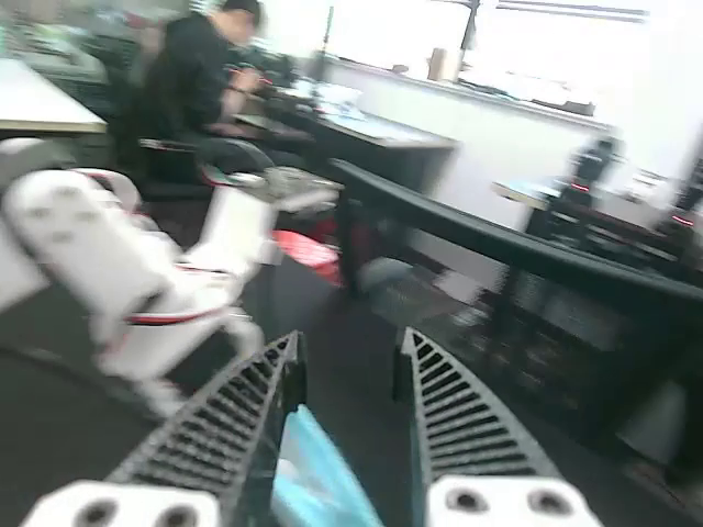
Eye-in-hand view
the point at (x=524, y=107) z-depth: 2.41 meters
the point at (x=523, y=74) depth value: 2.42 meters
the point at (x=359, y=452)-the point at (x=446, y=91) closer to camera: the point at (x=359, y=452)
